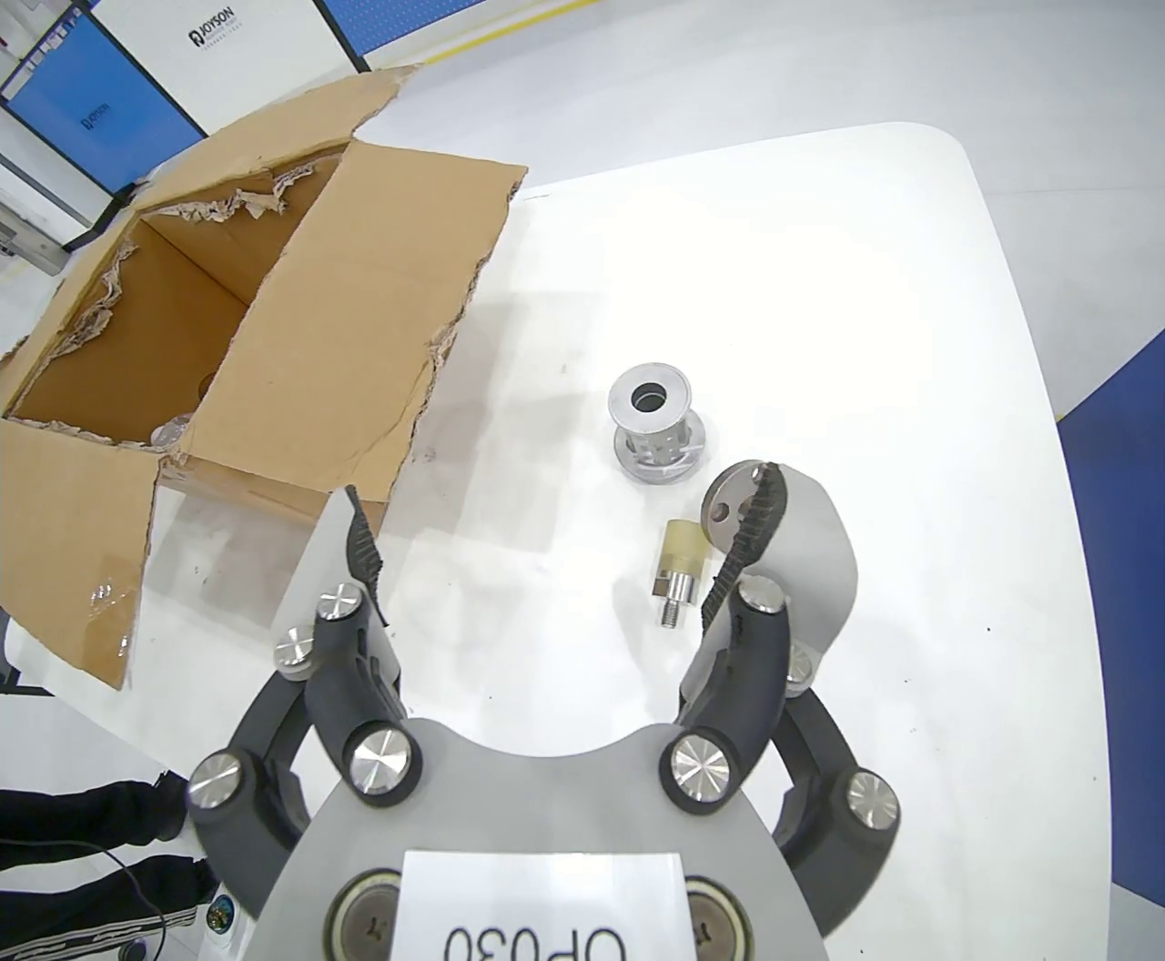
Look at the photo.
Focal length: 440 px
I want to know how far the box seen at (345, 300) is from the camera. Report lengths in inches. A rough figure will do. 10
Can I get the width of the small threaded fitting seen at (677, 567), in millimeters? 25
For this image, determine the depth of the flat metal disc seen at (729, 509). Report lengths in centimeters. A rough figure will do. 24
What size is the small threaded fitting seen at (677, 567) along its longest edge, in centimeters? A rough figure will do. 6
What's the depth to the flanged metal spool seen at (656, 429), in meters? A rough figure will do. 0.24
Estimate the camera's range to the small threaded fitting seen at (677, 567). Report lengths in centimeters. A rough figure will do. 24
